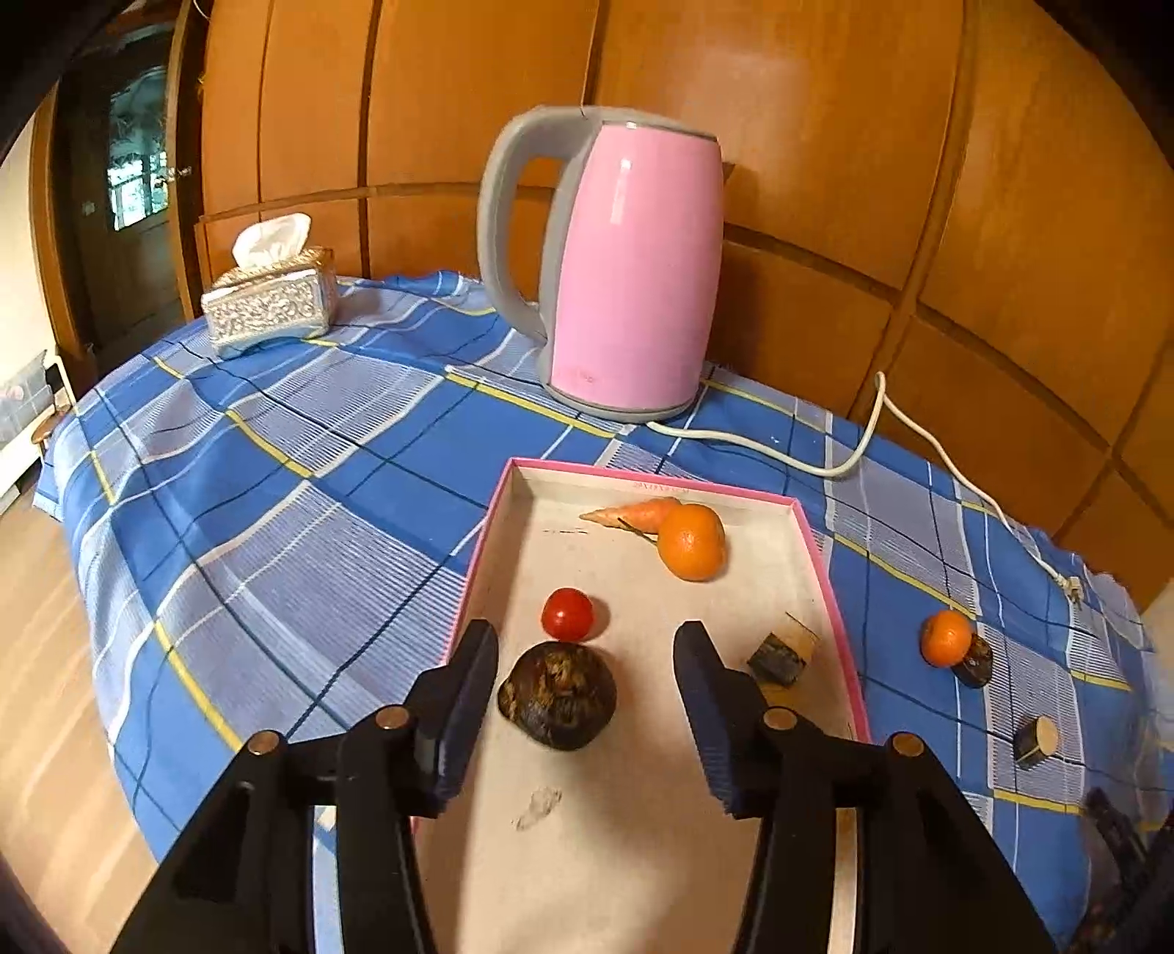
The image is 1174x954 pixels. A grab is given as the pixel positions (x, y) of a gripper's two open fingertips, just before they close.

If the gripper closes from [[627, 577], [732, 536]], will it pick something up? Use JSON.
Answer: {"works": true}

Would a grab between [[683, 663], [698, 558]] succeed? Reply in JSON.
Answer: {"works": false, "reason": "finger_hits_object"}

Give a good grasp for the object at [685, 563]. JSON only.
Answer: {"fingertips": [[637, 538], [734, 578]]}

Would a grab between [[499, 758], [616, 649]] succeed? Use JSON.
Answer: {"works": true}

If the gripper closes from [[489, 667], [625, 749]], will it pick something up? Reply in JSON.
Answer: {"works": true}

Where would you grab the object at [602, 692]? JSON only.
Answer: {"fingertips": [[478, 684], [635, 712]]}

